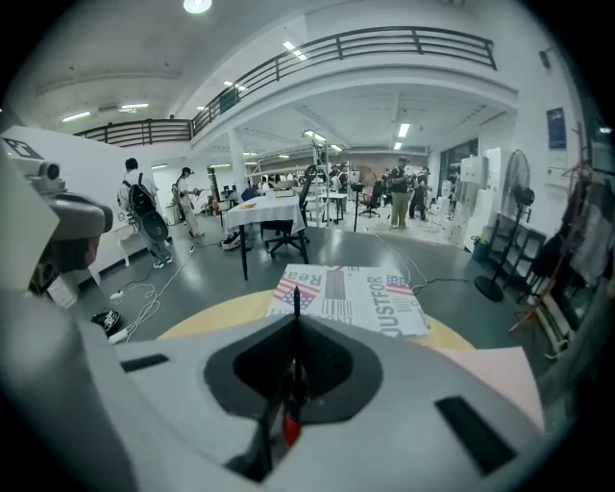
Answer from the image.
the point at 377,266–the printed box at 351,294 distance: 1.6m
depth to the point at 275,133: 3.8m
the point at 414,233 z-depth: 2.6m
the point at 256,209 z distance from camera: 1.2m
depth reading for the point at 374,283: 0.3m
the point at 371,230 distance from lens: 3.1m
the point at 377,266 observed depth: 1.6m
